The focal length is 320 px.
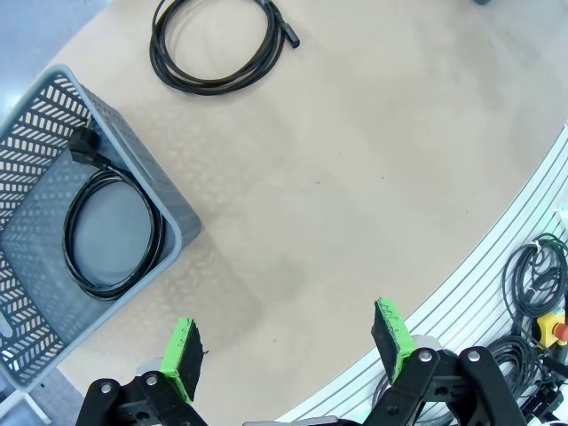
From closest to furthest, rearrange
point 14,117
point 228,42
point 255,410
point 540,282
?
point 14,117, point 228,42, point 255,410, point 540,282

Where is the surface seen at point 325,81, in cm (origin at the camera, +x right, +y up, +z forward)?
(5.0, 16.3, 36.1)

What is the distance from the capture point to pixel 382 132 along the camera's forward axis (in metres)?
0.368

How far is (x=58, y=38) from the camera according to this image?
3.729 feet

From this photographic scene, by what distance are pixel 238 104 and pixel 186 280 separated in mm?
218

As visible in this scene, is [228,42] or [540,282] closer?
[228,42]

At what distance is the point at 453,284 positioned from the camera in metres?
0.541

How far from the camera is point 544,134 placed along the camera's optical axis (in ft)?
1.241

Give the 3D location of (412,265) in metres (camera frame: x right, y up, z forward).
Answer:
(0.163, -0.061, 0.380)

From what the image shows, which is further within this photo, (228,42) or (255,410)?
(255,410)

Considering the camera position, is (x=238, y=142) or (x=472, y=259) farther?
(x=472, y=259)

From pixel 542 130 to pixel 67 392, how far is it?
214.5 centimetres

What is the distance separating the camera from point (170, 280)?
368 millimetres

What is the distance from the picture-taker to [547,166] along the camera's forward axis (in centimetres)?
53.3

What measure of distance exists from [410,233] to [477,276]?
0.956 feet

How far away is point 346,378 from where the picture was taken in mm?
538

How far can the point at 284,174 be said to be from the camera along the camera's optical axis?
1.200ft

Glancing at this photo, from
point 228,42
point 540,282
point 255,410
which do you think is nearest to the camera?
point 228,42

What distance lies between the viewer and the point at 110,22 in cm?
34.0

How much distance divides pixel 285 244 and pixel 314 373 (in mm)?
177

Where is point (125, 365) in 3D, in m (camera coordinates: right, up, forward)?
(-0.218, -0.205, 0.373)

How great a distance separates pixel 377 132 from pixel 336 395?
1.559 ft

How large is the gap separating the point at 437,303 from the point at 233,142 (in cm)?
46.5
